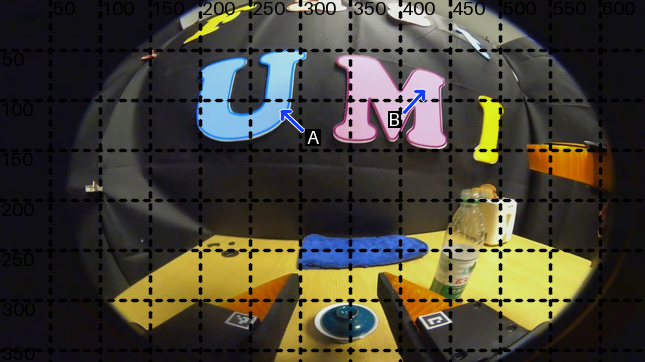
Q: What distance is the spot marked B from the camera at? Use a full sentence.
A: The depth of the spot marked B is 41.7 centimeters.
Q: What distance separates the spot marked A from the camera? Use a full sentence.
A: Along the camera's viewing axis, the spot marked A is 42.4 centimeters out.
